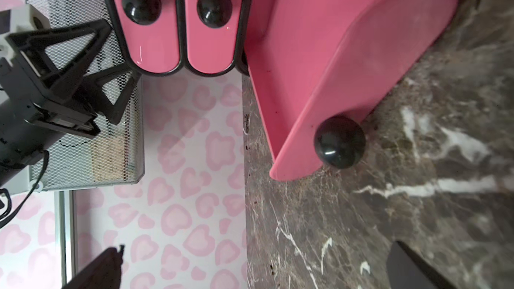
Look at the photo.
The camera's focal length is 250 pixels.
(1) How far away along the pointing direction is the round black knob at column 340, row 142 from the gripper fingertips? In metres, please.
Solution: 0.064 metres ahead.
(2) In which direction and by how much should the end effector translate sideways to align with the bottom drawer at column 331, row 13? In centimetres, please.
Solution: Close to 6.1 centimetres to the right.
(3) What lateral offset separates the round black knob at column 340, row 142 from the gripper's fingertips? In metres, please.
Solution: About 0.053 metres to the right, I think.
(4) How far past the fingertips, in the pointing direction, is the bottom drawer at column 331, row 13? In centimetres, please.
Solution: About 13.6 centimetres along the axis.
